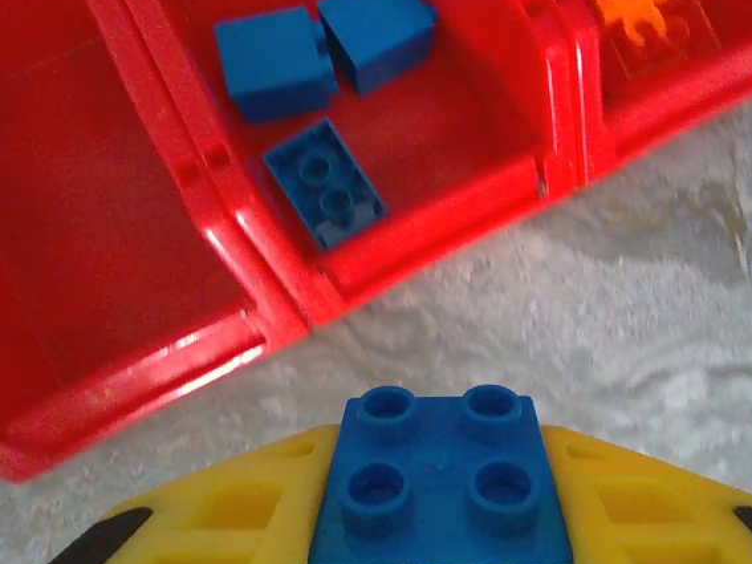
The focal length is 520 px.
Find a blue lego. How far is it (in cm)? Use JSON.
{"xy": [440, 490], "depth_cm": 7.2}
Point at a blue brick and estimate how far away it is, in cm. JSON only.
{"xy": [313, 167], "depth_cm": 21.6}
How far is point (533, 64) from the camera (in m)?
0.176
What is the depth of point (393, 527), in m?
0.065
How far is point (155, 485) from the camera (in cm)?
21.8
